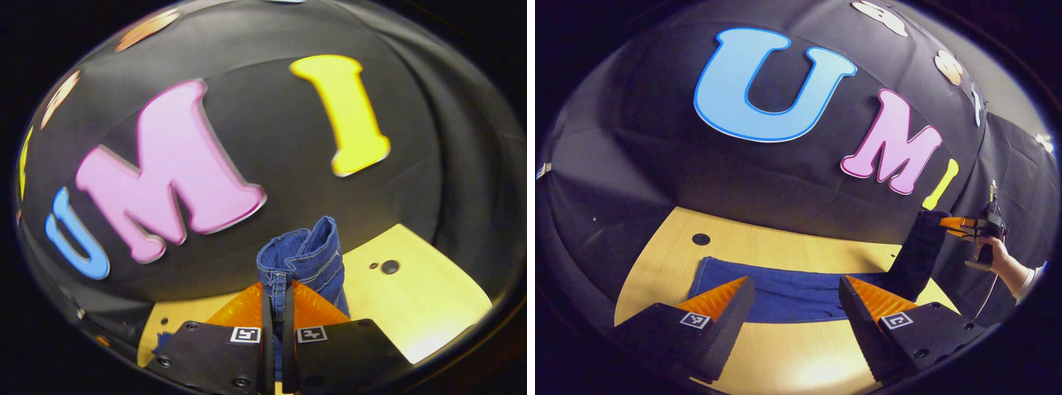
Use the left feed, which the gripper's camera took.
<question>Camera distance of the jeans near (304, 257)? (Unit: centimeters)</question>
<answer>About 12.0 cm.</answer>
<question>Give me the depth of pixel (372, 240). (Unit: centimeters)</question>
<answer>Roughly 42.2 cm from the viewpoint.</answer>
<question>Tell me the distance from the viewpoint to pixel (275, 110). (Unit: centimeters)</question>
<answer>Somewhere near 27.7 cm.</answer>
<question>Please tell me the depth of pixel (207, 211) as seen from the camera. (Unit: centimeters)</question>
<answer>It's roughly 32.7 cm from the lens.</answer>
<question>Find the distance between pixel (275, 209) and the camera. (Unit: centimeters)</question>
<answer>Roughly 34.7 cm from the viewpoint.</answer>
<question>What's the depth of pixel (175, 156) in this frame? (Unit: centimeters)</question>
<answer>Roughly 28.4 cm from the viewpoint.</answer>
<question>Nearer to camera: pixel (367, 154), or pixel (360, 206)?</question>
<answer>That's pixel (367, 154).</answer>
